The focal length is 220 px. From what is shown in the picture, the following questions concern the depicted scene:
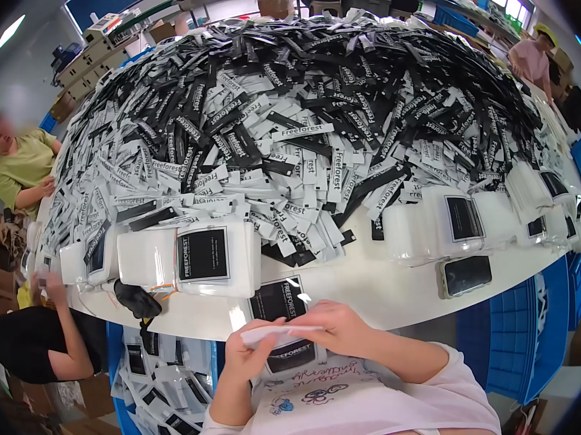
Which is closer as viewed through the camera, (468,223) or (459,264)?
(468,223)

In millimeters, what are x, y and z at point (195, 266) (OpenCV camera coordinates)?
(-151, 78, 328)

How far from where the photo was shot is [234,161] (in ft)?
1.30

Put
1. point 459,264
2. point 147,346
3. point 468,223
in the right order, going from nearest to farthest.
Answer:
1. point 468,223
2. point 459,264
3. point 147,346

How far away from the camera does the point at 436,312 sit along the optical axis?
0.34m

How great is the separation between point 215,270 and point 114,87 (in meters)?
0.78

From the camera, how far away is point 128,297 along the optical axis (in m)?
0.35

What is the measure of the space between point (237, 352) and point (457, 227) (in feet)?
1.31

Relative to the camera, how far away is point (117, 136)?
1.350 feet

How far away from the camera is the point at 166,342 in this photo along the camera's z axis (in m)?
0.47

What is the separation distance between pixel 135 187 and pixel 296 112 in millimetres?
390

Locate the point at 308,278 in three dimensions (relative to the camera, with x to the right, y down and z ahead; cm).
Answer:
(3.2, 11.0, 39.4)

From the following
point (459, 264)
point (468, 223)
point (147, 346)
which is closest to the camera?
point (468, 223)

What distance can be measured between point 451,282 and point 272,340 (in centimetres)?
36.6

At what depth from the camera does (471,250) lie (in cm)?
31.9

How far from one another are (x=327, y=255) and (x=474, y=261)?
33.7cm

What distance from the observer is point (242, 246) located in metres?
0.34

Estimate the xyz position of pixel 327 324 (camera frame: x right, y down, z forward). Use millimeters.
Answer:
(44, 126, 239)

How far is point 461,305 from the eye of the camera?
0.33m

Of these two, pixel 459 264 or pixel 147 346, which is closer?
pixel 459 264

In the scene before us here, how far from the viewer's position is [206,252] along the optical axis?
33.2 centimetres

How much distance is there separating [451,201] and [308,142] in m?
0.30
